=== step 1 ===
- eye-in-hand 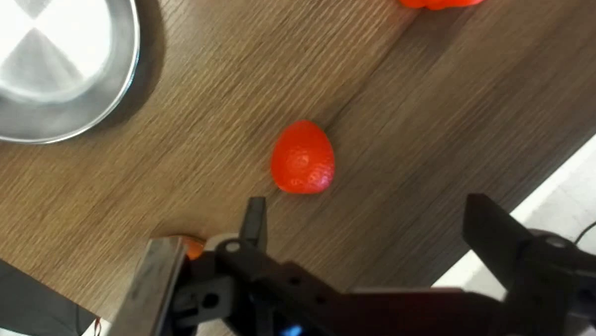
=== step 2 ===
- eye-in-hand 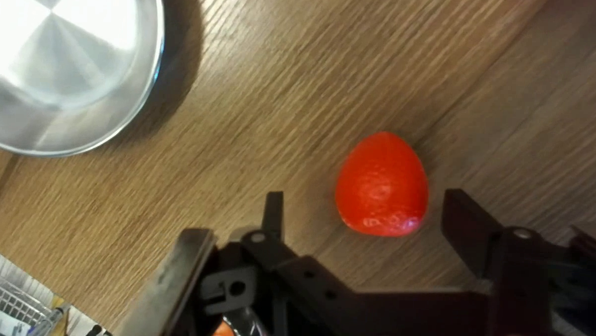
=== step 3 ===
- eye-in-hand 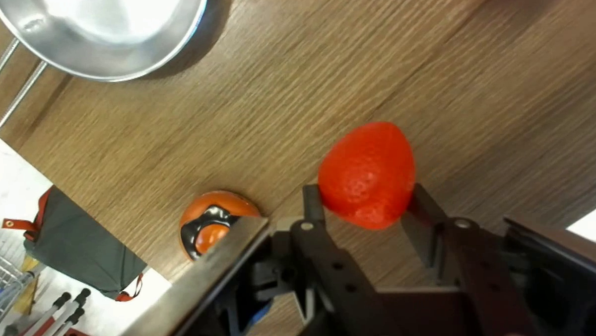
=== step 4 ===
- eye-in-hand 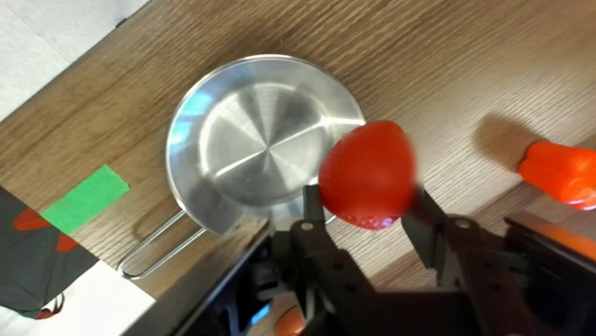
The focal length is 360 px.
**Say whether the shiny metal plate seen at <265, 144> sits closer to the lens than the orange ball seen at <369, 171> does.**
no

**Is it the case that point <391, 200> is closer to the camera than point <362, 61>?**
yes

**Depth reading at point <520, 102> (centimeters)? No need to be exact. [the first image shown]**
26

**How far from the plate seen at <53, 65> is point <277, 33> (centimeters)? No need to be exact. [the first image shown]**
14

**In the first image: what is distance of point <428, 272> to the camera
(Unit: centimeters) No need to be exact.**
29

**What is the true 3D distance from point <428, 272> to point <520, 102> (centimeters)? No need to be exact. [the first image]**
15

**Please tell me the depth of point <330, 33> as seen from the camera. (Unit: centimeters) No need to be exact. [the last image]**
24

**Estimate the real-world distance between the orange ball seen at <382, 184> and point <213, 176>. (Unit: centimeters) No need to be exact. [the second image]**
9

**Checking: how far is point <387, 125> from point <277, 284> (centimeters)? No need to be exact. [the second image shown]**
11

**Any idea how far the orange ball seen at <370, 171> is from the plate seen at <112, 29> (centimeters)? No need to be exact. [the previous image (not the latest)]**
19

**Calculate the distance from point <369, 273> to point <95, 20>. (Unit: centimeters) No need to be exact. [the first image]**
26

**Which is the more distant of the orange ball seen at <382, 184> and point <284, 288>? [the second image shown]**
orange ball seen at <382, 184>

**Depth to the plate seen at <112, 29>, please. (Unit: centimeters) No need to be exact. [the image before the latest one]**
24

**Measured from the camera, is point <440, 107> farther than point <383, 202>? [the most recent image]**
yes

